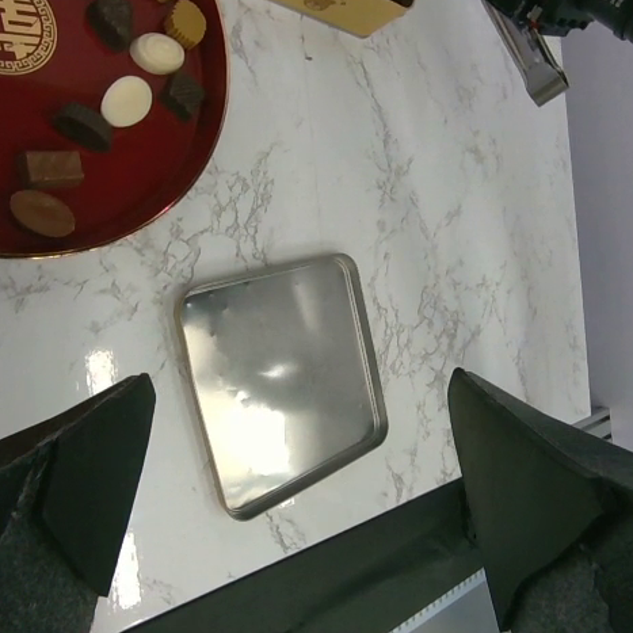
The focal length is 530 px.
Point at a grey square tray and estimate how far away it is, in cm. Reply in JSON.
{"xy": [282, 362], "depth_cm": 44.8}
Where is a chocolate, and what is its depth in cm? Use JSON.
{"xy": [46, 170], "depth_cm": 32.0}
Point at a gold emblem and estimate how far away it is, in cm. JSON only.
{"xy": [2, 31], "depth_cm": 32.1}
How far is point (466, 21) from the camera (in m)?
0.640
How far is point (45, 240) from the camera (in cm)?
32.3
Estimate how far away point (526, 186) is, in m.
0.715
